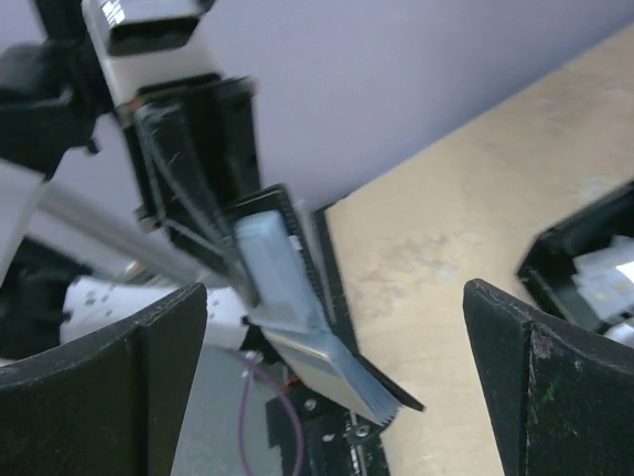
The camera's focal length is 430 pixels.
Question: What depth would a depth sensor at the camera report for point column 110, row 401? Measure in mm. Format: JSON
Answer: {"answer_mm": 88}

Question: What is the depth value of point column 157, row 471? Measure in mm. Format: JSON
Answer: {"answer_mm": 109}

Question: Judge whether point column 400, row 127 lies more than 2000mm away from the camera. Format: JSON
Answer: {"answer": false}

